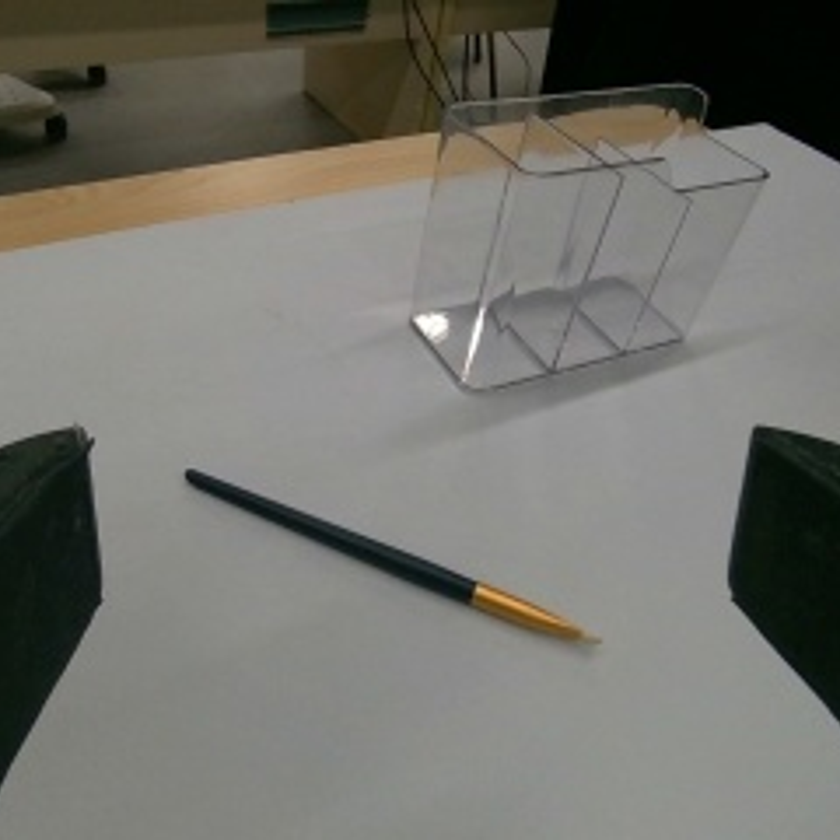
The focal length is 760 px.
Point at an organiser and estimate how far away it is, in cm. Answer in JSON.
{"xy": [589, 201], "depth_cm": 27.4}
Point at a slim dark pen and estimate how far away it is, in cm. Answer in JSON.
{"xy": [358, 547], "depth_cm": 25.7}
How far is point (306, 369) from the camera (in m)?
0.328
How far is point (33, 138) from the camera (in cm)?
176.2
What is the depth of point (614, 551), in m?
0.269
